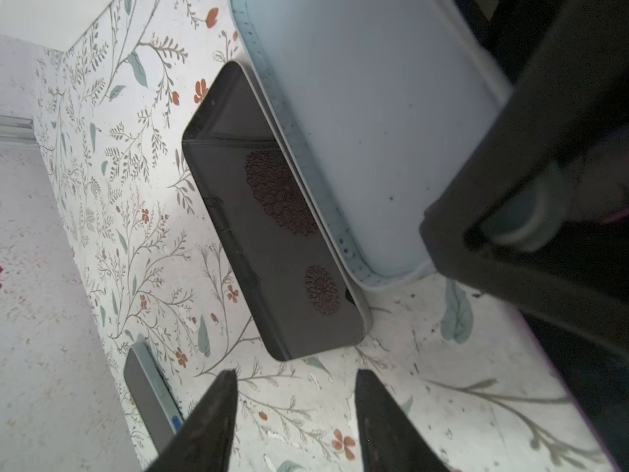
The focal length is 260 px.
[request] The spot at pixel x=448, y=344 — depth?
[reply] That's 4 inches.
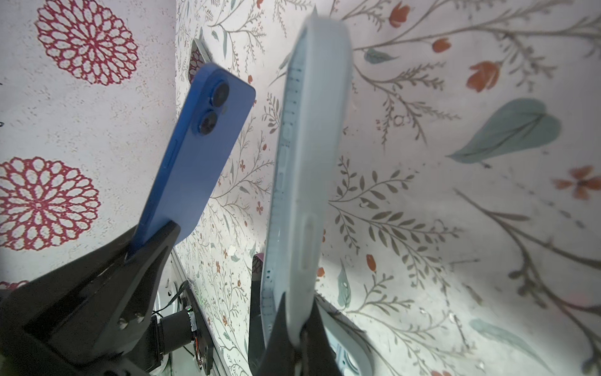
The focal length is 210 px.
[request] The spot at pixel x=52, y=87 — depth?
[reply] That's 18 inches.
